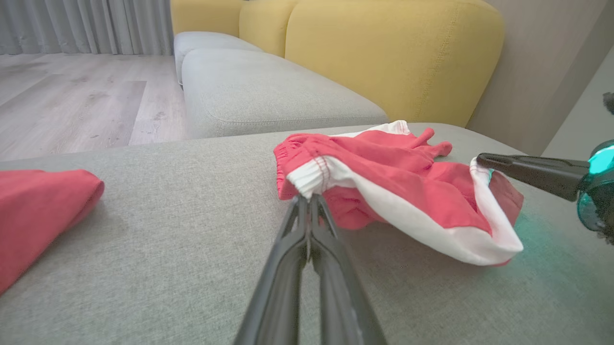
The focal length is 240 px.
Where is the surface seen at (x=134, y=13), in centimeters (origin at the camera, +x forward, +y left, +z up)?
(248.1, 191.4, 188.4)

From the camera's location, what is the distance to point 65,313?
4.96 inches

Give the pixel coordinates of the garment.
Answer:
[397, 182]

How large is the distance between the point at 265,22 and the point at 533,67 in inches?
62.61

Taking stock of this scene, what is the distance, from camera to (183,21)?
210.3 cm

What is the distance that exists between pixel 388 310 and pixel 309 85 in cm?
71.0

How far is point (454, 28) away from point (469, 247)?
694 millimetres

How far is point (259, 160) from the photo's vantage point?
0.294 metres

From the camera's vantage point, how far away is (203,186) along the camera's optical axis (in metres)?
0.236

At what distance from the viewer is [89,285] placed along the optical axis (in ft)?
0.463

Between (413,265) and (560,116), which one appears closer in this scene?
(413,265)

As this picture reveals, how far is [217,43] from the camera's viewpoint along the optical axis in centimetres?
151.0

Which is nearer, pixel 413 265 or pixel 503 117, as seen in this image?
pixel 413 265

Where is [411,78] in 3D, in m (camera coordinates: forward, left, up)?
(0.701, -0.317, 0.318)

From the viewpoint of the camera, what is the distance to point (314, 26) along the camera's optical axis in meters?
1.147

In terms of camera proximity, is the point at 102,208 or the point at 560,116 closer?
the point at 102,208

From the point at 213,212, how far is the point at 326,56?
106.8 cm

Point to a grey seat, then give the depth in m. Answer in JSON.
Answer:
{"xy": [268, 90], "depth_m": 0.642}

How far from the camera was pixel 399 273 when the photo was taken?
0.183 metres
